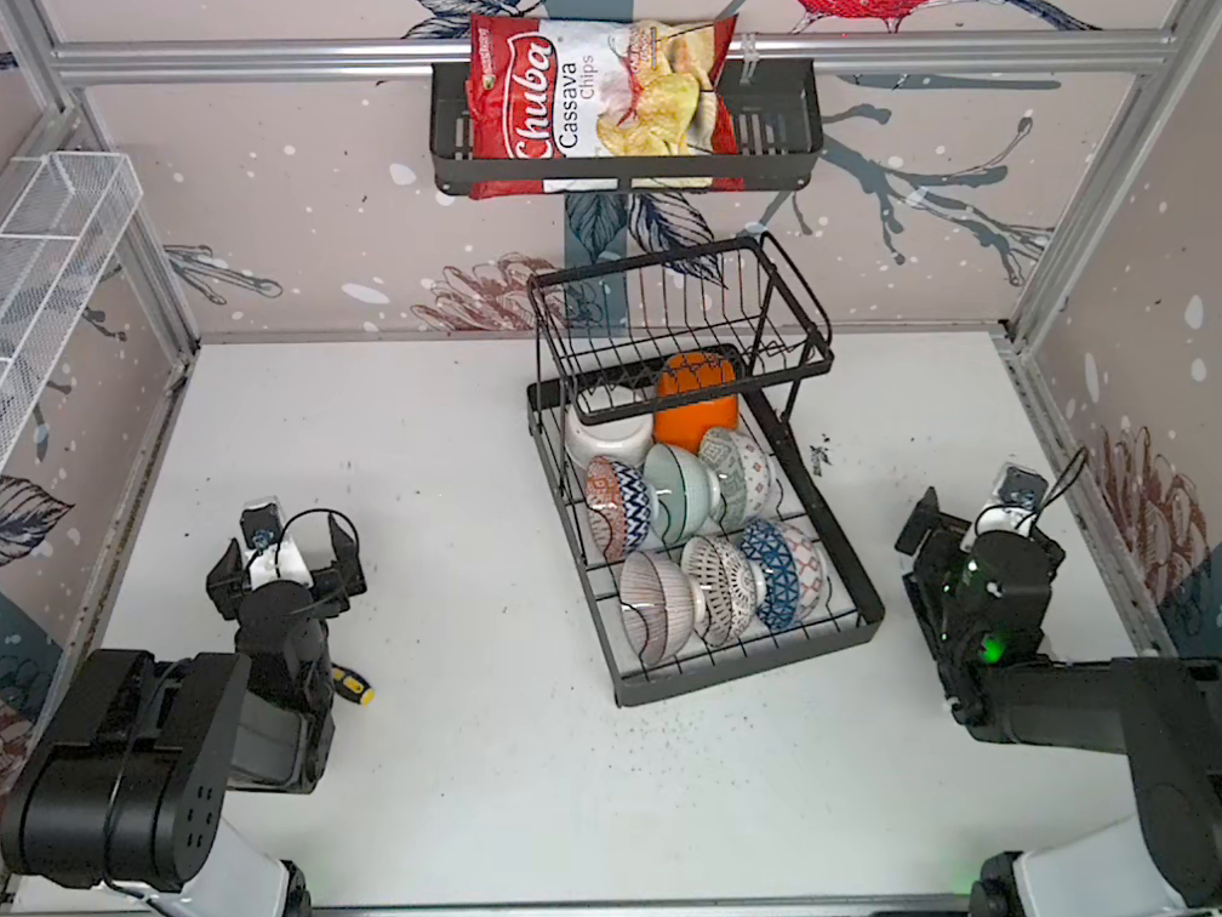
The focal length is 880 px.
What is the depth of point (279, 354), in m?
1.233
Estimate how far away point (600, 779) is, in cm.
85.5
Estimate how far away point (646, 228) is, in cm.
116.0
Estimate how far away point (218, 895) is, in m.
0.558
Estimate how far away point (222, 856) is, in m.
0.561
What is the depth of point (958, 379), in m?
1.207
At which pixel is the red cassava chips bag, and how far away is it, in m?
(538, 90), 0.896 m
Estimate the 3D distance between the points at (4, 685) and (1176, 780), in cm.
98.6
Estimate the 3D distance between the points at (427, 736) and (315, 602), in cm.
20.0
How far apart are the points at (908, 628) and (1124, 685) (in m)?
0.448
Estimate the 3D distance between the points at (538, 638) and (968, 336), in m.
0.746
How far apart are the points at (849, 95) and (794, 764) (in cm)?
72.8
